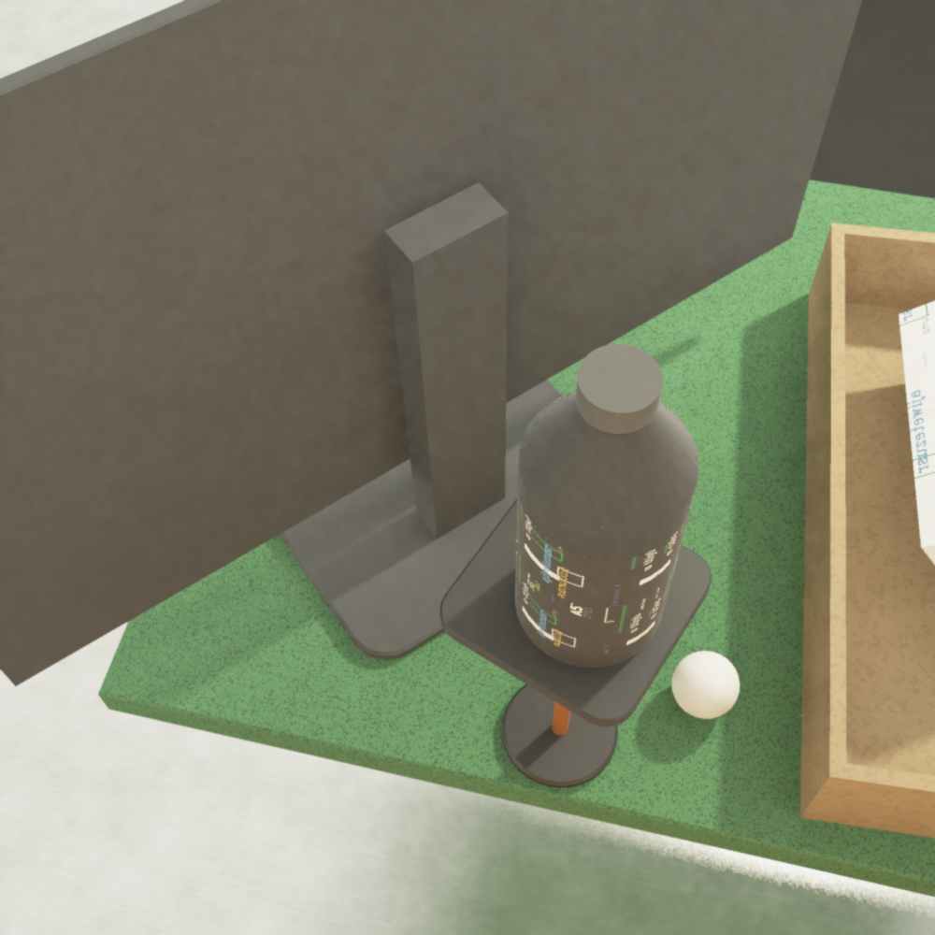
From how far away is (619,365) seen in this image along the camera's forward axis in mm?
433

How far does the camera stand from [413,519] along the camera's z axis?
32.04 inches

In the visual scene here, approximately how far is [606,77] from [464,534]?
12.55 inches

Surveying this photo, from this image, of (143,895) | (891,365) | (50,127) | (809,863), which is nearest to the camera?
(50,127)

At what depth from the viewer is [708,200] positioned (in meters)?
0.750

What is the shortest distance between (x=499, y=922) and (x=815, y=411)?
0.872 m

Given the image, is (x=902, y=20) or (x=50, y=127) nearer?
(x=50, y=127)

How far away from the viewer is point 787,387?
877 mm

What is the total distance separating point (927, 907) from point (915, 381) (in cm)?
91.5

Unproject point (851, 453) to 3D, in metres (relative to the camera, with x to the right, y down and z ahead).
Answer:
(0.264, -0.009, 0.842)

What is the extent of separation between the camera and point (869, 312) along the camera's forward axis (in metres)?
0.907

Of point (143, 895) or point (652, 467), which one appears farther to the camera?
point (143, 895)

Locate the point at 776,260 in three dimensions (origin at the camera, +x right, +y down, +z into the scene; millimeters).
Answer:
(237, -159, 940)

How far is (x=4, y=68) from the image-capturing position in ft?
7.481

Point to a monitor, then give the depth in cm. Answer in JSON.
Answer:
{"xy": [352, 275], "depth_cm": 60.1}

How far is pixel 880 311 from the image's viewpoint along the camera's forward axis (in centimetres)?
90.8

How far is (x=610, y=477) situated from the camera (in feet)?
1.465

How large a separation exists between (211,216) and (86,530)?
194 mm
